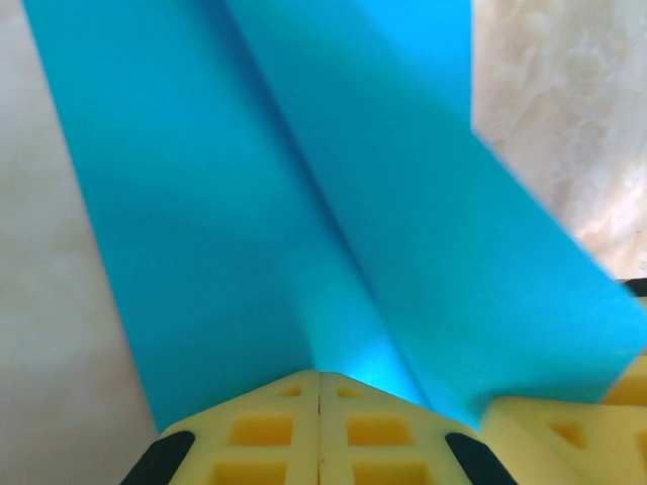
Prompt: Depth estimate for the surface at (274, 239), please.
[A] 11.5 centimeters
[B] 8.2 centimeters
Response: B

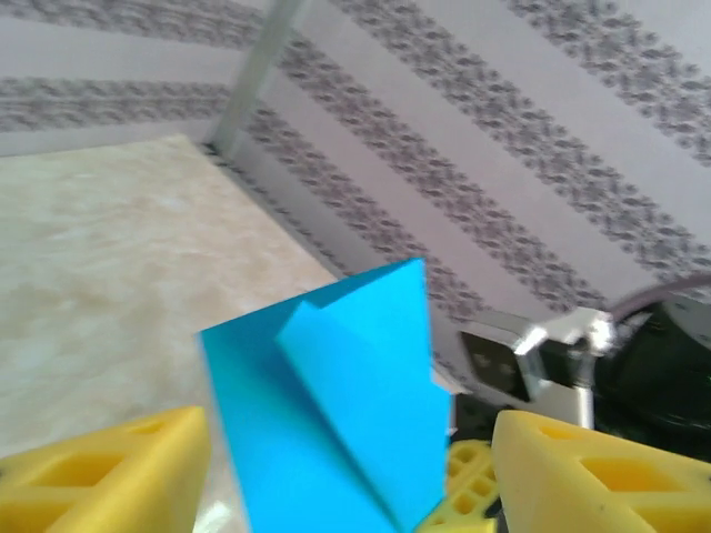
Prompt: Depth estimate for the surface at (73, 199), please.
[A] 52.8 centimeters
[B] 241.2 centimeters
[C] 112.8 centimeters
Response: A

